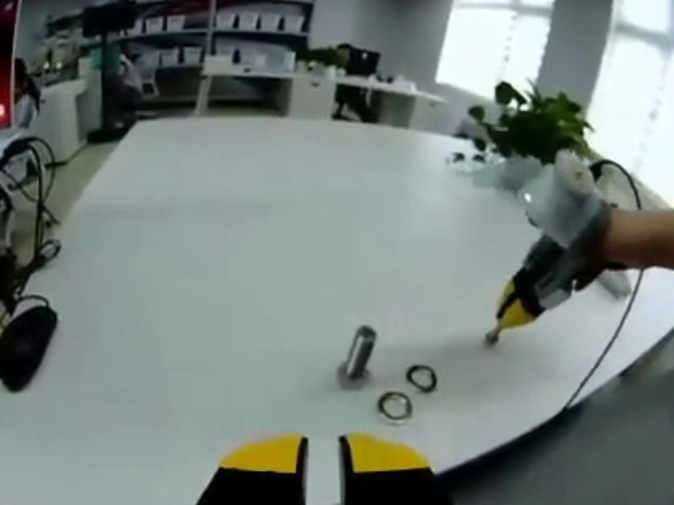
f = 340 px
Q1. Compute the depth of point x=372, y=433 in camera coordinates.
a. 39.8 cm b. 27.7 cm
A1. b

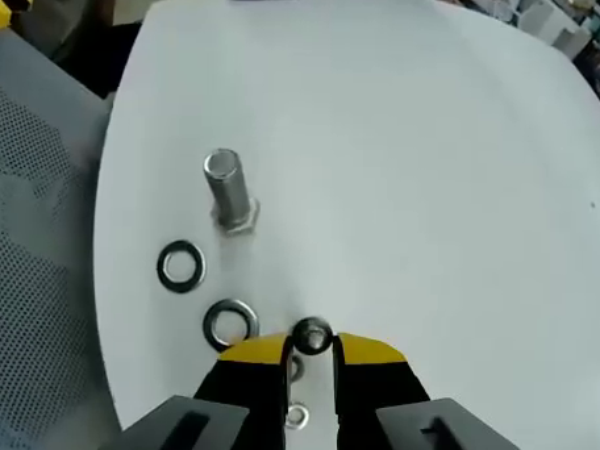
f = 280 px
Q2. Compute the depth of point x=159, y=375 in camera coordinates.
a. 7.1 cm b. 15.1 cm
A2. b

